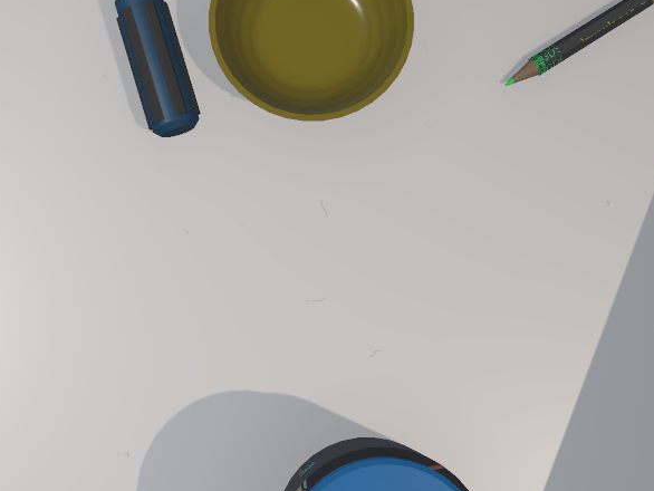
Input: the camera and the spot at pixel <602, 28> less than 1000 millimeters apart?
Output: Yes
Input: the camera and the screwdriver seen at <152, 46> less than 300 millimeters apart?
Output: No
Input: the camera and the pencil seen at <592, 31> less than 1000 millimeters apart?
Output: Yes
